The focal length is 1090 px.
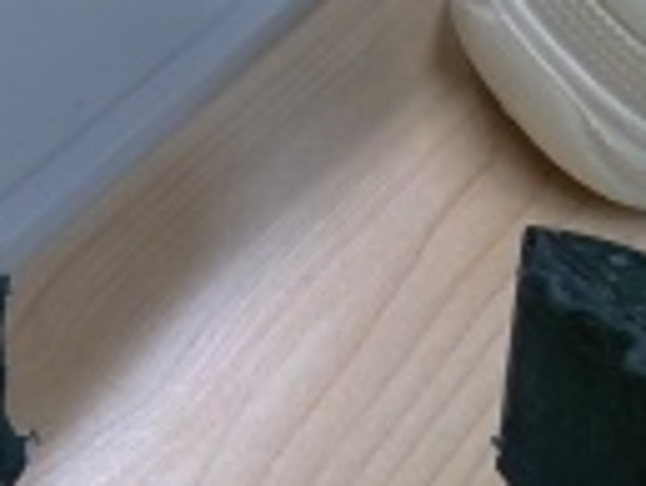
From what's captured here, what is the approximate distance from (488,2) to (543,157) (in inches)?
1.82

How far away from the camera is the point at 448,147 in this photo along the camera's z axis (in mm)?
310

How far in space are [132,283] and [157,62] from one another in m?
0.065

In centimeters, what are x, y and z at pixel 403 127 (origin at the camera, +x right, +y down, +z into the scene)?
(2.1, -3.1, 30.9)

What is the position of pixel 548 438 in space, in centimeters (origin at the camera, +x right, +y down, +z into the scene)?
(1.9, 1.7, 10.0)

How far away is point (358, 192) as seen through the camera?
29.0 cm

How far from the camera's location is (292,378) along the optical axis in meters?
0.250

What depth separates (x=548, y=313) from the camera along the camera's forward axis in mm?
99

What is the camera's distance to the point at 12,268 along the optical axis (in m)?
0.242

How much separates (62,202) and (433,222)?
9.8cm

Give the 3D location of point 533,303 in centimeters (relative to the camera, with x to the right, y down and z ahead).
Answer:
(1.8, 0.6, 10.1)

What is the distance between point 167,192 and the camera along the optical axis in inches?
10.65

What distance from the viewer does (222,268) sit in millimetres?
262

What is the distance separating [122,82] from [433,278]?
3.65 inches

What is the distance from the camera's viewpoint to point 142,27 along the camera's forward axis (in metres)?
0.289

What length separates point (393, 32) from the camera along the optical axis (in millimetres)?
331
